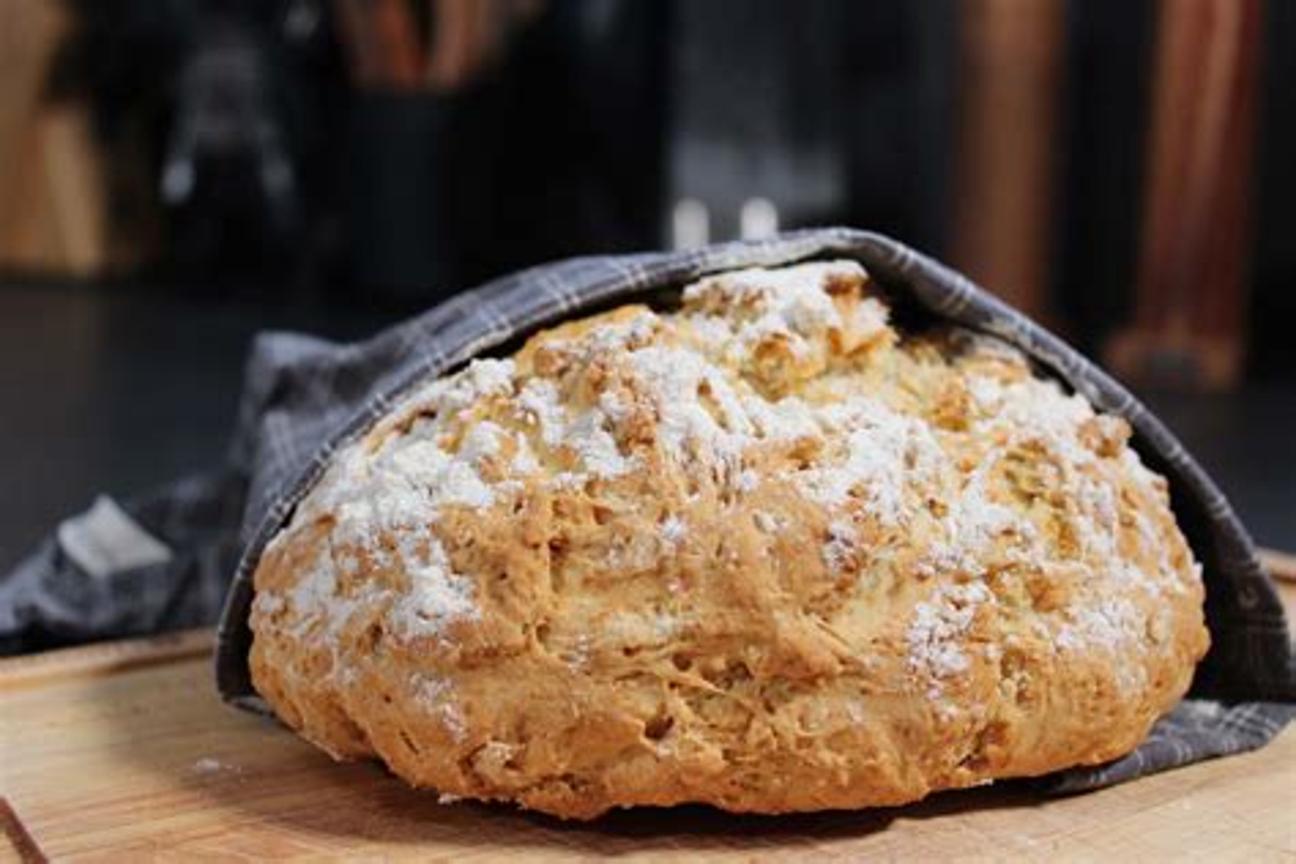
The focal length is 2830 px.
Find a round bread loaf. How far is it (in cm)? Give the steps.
Position in the image: (728, 567)
Edges: (261, 583), (1188, 550)
Apparent size = sqrt((1188 - 261)^2 + (583 - 550)^2) = 928 px
True size ≈ 22.0 cm
Distance = focal length * true size / apparent size = 2830 * 22.0 / 928 = 67.1 cm
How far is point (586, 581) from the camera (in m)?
0.662
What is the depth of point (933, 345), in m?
0.750
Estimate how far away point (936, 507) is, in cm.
68.3
